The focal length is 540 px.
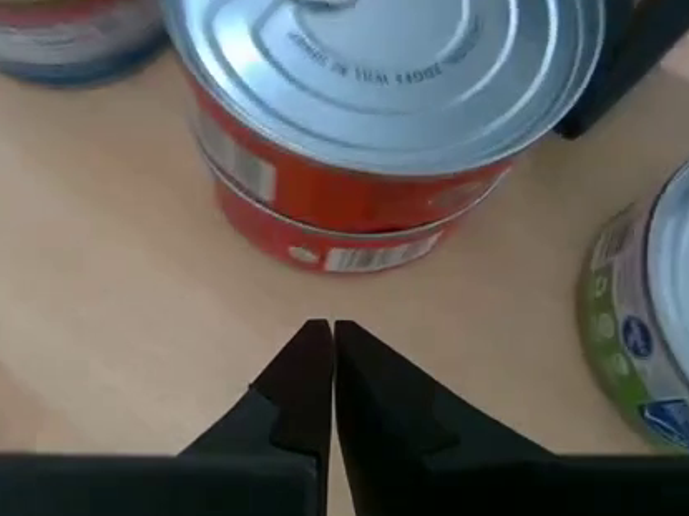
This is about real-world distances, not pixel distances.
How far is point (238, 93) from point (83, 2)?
6.6 centimetres

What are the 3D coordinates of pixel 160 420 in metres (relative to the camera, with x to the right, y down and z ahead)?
(-0.047, 0.042, 0.134)

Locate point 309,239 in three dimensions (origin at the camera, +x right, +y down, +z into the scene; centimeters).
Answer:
(-0.8, -0.4, 12.4)

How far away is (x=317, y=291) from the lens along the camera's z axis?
0.490 feet

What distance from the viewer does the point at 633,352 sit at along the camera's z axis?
0.130 meters

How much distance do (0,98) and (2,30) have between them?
3.5 centimetres

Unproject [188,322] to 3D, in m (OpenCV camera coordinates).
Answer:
(-0.043, 0.018, 0.143)

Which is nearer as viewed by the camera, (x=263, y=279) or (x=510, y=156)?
(x=510, y=156)

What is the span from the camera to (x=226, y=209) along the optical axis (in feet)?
0.471

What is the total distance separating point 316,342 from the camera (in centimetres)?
9.6

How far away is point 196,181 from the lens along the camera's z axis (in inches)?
6.13

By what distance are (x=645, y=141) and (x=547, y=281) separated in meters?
0.057

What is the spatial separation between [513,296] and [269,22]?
0.098 metres

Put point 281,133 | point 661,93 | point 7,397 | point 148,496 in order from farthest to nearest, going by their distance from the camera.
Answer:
1. point 7,397
2. point 661,93
3. point 281,133
4. point 148,496

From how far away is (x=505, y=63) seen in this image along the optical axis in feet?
0.343

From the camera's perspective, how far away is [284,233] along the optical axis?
0.414ft

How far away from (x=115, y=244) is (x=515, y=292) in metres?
0.113

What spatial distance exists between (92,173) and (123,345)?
54mm

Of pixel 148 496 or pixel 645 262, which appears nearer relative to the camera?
pixel 148 496

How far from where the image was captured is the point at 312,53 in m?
0.099

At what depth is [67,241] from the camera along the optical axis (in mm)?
146

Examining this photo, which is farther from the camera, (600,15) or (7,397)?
(7,397)

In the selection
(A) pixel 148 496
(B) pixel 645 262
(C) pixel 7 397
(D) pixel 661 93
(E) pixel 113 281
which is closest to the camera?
(A) pixel 148 496
